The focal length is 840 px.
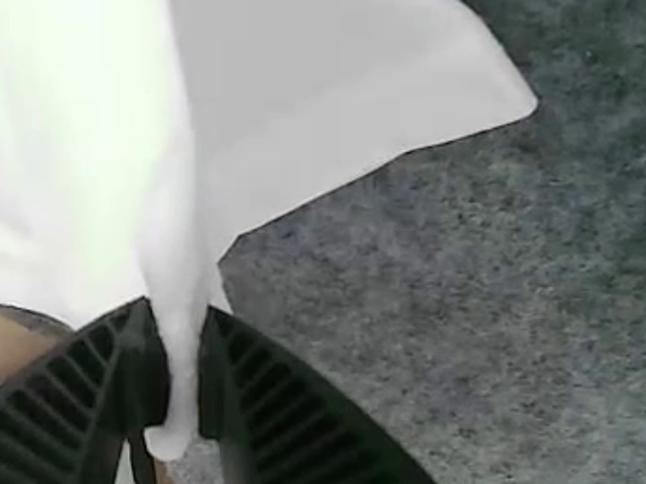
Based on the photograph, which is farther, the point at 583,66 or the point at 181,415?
the point at 583,66

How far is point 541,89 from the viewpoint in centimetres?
16.4

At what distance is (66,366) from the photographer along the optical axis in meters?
0.112

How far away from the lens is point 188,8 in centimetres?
14.1

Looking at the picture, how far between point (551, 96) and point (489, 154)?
16mm

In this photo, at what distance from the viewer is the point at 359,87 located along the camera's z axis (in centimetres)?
15.0

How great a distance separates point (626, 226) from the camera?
7.18 inches

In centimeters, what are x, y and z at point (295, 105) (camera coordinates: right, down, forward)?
(-0.5, -2.5, 15.3)

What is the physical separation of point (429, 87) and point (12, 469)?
0.093 m

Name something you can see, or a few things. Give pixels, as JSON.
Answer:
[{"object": "white shirt", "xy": [53, 23]}]

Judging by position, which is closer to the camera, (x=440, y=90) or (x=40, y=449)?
(x=40, y=449)

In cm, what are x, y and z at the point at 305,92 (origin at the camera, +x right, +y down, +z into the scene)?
(-0.3, -2.7, 15.1)

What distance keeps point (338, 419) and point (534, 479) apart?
141 mm

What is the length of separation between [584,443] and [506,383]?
1.12 inches

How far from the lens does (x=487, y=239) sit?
7.31 inches

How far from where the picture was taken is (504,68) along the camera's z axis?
0.494 feet

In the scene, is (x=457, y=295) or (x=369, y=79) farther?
(x=457, y=295)

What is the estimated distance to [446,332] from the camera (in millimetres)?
202
